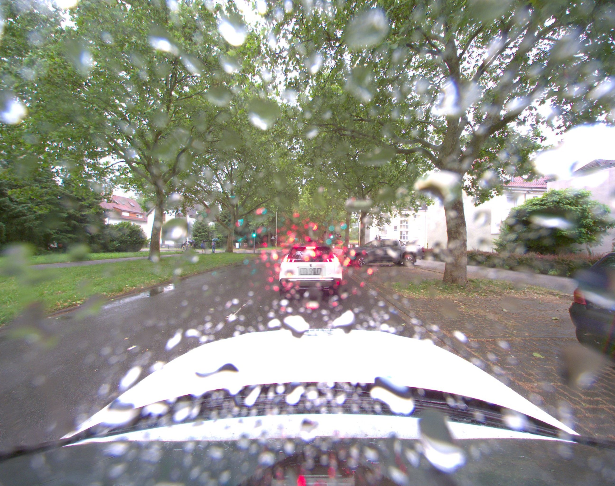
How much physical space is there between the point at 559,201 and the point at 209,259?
2234 cm

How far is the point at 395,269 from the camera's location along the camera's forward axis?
1331 centimetres

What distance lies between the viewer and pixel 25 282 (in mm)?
7123

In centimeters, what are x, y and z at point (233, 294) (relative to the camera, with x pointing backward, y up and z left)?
(-687, -157, 234)

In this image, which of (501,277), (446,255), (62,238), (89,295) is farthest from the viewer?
(62,238)

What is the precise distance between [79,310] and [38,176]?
12.7 meters

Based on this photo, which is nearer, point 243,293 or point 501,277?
point 243,293

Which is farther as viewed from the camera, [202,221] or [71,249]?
[202,221]

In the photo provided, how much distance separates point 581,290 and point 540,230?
14817 mm

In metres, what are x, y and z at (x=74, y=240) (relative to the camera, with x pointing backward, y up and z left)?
(-23.93, 0.07, 24.68)

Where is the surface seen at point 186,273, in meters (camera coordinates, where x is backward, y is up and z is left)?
(-10.65, -1.45, 5.79)

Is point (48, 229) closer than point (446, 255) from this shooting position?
No

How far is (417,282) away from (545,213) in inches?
407

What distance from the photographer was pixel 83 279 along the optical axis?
799cm

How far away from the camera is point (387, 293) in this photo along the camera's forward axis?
269 inches

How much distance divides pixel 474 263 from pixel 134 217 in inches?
2821

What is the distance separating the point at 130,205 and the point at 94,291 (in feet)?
232

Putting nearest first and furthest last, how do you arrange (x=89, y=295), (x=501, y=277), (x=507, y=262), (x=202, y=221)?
1. (x=89, y=295)
2. (x=501, y=277)
3. (x=507, y=262)
4. (x=202, y=221)

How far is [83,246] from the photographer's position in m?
24.8

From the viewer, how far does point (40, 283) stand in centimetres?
691

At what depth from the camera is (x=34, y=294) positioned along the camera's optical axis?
573 centimetres

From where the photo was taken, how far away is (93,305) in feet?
19.4

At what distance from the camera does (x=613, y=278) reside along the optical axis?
110 inches
